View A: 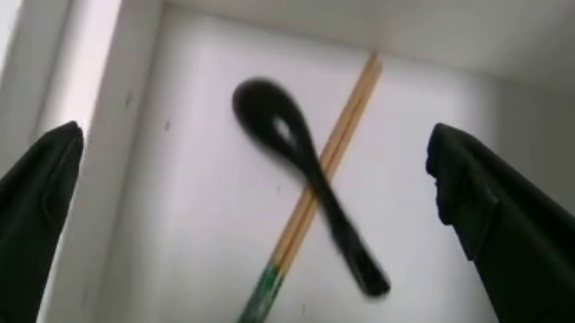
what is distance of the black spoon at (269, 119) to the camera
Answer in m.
0.291 m.
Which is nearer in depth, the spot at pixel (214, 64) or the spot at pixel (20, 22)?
The spot at pixel (20, 22).
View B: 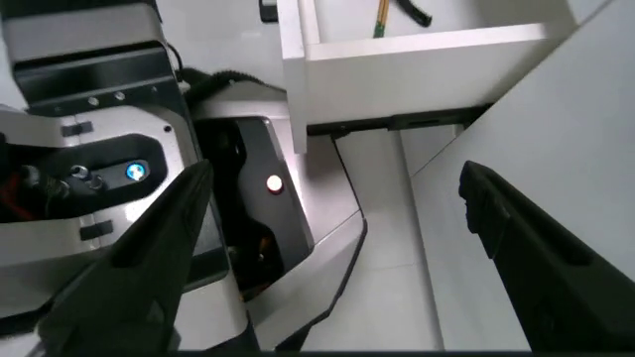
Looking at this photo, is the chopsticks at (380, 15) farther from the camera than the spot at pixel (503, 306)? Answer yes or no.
Yes.
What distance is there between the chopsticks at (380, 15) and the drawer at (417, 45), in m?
0.188 m.
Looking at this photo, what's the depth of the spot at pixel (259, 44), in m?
0.865 m.
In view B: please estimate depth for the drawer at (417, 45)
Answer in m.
0.294 m.
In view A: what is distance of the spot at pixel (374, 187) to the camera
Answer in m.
0.302 m.
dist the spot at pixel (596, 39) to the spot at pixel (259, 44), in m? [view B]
0.772 m.
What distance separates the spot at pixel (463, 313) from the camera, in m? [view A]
0.301 m.
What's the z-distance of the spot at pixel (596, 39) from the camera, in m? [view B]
0.231 m.
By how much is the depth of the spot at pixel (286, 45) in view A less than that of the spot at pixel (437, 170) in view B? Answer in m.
0.225 m.
